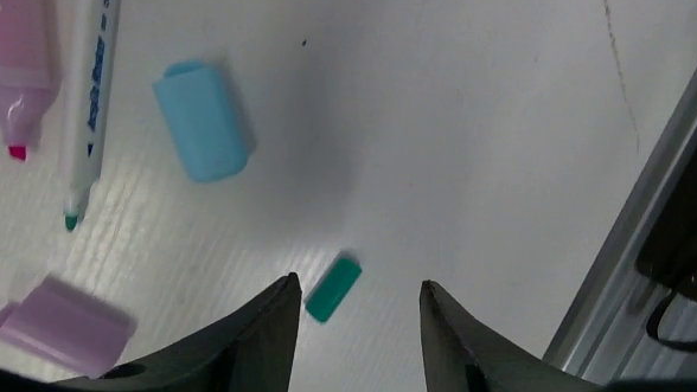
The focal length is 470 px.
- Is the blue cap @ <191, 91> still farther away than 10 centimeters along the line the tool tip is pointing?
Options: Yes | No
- No
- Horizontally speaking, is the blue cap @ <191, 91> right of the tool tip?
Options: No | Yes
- No
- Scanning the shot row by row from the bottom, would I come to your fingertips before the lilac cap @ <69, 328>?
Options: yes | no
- no
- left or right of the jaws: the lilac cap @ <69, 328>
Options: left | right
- left
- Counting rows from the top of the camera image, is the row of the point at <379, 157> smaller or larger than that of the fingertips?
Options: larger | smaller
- smaller
